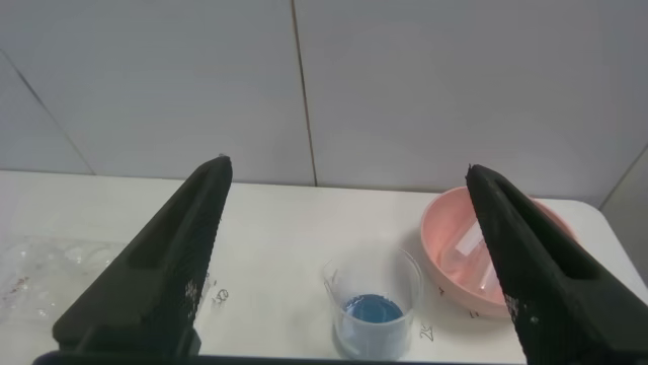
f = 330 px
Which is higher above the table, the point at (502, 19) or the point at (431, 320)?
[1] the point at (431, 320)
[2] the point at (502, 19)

[2] the point at (502, 19)

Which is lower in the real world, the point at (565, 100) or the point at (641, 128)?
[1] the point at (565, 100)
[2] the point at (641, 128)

[2] the point at (641, 128)

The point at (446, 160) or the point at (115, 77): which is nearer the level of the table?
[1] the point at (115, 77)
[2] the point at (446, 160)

[2] the point at (446, 160)

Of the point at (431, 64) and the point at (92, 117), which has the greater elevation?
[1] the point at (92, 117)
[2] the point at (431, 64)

[2] the point at (431, 64)

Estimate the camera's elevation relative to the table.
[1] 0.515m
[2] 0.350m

[2] 0.350m

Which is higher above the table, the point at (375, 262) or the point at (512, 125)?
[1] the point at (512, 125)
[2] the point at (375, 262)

[1] the point at (512, 125)

